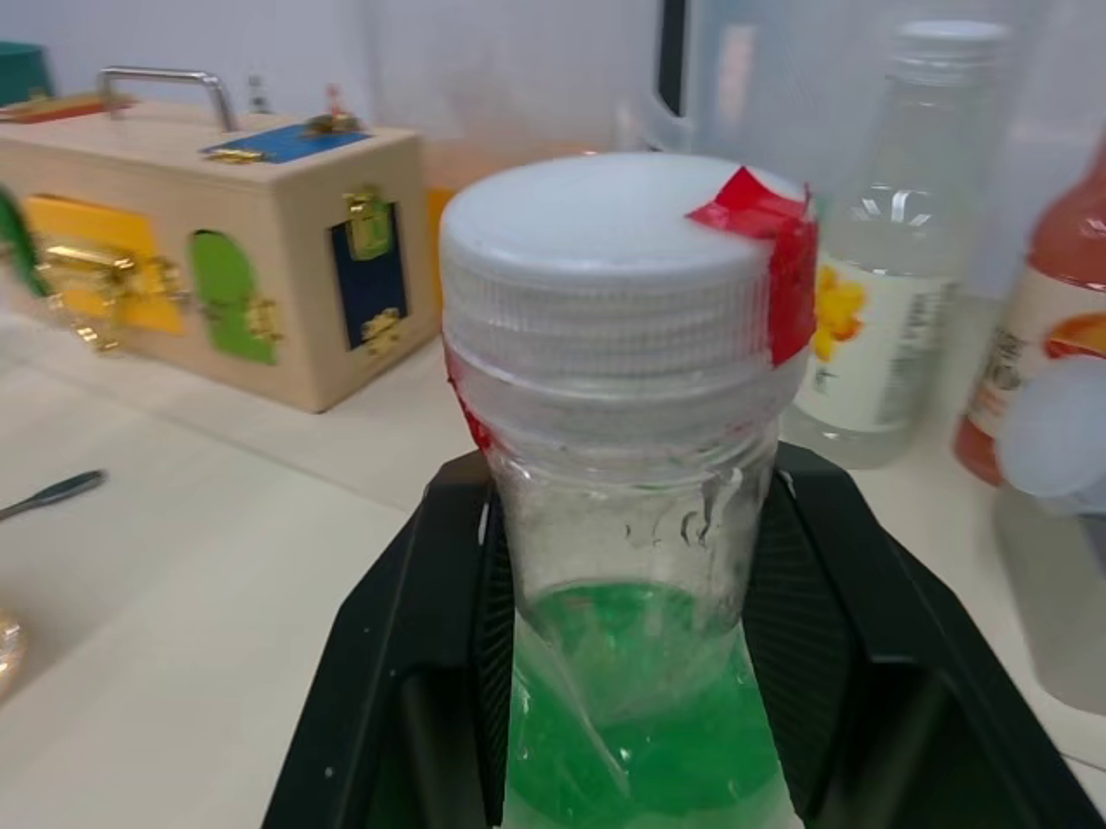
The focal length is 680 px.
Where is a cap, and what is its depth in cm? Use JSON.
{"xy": [605, 323], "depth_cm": 5.6}
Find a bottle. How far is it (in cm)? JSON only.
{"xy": [901, 220], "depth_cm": 28.1}
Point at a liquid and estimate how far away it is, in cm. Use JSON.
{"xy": [640, 724], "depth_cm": 9.1}
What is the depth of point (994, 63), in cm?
25.1
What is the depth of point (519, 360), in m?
0.060
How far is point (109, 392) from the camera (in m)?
0.399
